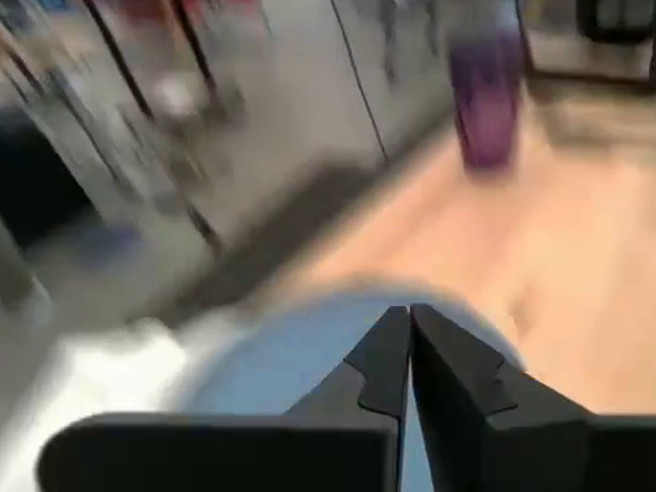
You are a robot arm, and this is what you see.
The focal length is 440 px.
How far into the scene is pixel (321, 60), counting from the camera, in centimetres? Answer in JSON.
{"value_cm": 340.7}
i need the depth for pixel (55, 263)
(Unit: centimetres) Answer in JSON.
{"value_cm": 216.7}
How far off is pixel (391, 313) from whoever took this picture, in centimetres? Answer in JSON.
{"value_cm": 9.8}
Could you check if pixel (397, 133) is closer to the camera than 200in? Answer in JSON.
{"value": true}
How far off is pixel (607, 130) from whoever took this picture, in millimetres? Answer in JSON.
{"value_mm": 531}
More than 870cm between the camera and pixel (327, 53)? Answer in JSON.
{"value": false}
